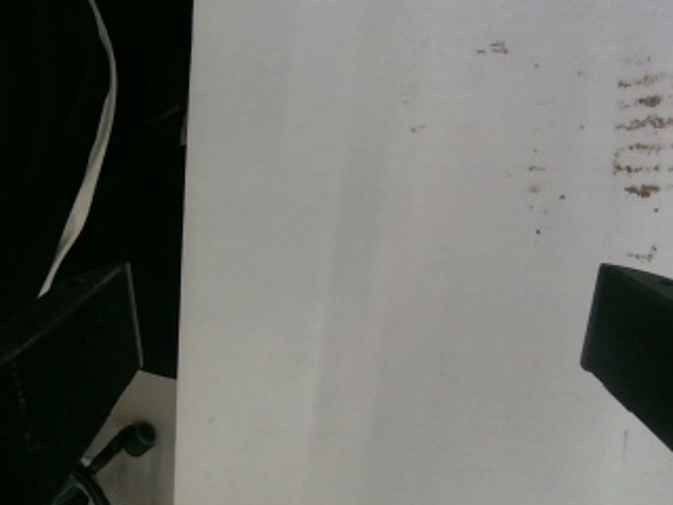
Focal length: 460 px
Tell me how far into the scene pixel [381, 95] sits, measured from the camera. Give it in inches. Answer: roughly 9.4 inches
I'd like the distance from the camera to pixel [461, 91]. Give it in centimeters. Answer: roughly 23.8 centimeters
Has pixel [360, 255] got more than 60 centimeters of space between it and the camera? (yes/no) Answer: no
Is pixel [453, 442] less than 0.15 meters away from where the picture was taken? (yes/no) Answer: no
